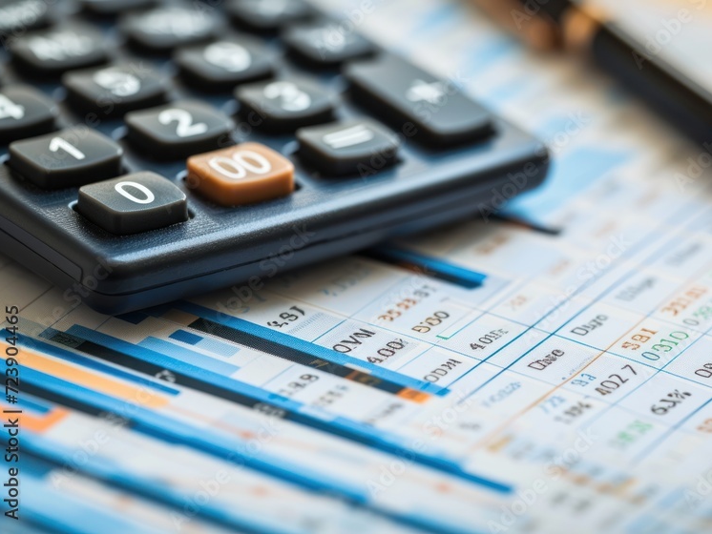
the orange double-zero key @ (240,174) distance to camera:
22.4 cm
sensor-to-key labeled 2 distance:
23.2 cm
pixel (696,21) to the calculator key @ (417,102) depth separation:
6.1 cm
the black pen barrel distance to camera:
27.0 cm
depth of pixel (689,117):
26.8 cm
camera range to pixel (136,4):
27.0 cm
pixel (596,215) depth estimate:
25.2 cm
